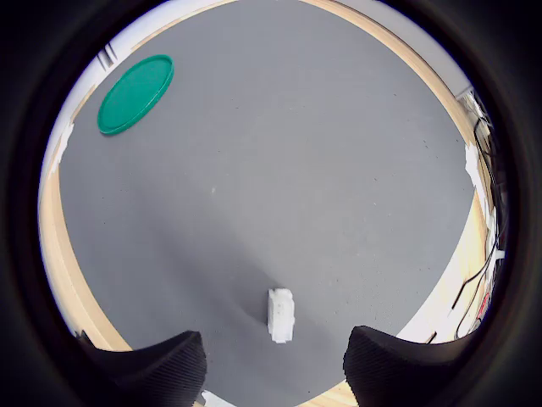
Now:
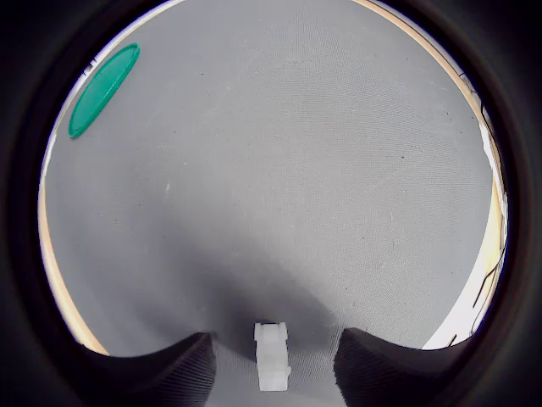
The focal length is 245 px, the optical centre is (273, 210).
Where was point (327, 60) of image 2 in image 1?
[339, 97]
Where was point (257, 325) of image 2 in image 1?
[271, 290]
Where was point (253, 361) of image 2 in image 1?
[263, 322]
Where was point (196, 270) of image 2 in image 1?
[230, 244]
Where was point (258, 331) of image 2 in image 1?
[272, 293]
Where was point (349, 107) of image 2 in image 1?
[350, 137]
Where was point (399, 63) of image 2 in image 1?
[398, 97]
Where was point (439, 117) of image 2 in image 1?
[426, 145]
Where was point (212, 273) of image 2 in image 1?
[243, 247]
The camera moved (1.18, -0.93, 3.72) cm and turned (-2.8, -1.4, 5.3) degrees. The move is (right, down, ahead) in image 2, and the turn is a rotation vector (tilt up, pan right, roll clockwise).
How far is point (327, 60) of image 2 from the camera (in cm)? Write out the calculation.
Match in image 1: (339, 97)
Lens distortion: too large to triangulate
Depth ≈ 8.7 cm
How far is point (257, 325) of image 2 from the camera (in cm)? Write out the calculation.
Match in image 1: (271, 290)
Lens distortion: too large to triangulate
Depth ≈ 8.1 cm
